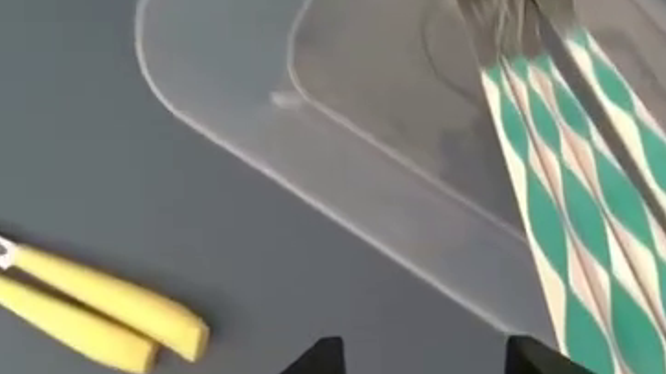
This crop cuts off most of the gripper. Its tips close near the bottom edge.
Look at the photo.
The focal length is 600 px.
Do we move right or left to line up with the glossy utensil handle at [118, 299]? Left
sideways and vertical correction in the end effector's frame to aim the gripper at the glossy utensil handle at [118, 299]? Left: 13 cm, down: 6 cm
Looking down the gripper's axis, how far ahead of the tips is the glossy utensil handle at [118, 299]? 16 cm
